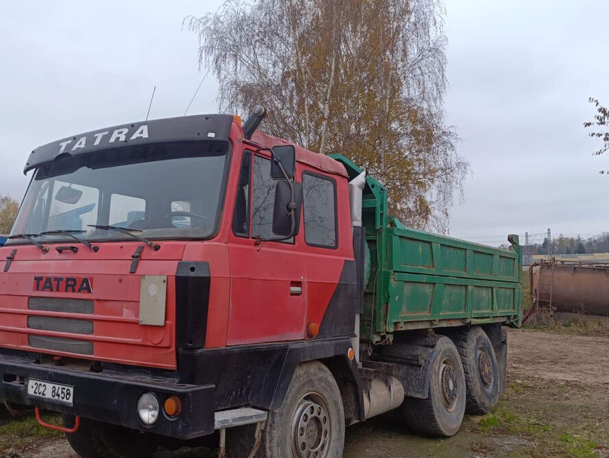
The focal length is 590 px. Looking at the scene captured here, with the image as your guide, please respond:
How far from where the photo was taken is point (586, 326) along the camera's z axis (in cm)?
1901

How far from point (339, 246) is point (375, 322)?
0.98 meters

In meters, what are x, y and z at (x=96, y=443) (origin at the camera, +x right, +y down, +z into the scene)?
(-1.71, 1.77, 4.64)

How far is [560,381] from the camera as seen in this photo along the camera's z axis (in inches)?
407

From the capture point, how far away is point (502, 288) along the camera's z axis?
853cm

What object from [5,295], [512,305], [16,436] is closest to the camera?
[5,295]

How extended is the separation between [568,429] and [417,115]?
11838 mm

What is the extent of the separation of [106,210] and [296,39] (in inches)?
571

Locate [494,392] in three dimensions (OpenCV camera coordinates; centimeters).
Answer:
(248, 215, 780)

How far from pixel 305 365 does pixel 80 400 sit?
1546 millimetres

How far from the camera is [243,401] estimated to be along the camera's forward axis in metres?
3.59

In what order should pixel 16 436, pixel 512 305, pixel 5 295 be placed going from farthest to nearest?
pixel 512 305 > pixel 16 436 > pixel 5 295

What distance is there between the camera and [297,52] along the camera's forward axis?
675 inches

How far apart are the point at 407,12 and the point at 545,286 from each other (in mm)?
9966

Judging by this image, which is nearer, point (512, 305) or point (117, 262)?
point (117, 262)

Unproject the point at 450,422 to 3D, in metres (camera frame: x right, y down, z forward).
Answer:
(1.56, 2.07, 6.31)

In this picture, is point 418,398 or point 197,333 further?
point 418,398

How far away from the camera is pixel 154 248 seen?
3.34 m

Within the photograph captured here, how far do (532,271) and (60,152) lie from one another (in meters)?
18.7

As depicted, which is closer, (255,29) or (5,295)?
(5,295)

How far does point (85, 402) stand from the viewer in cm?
333

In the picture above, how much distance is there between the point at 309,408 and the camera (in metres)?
4.12

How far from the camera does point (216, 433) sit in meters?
3.93
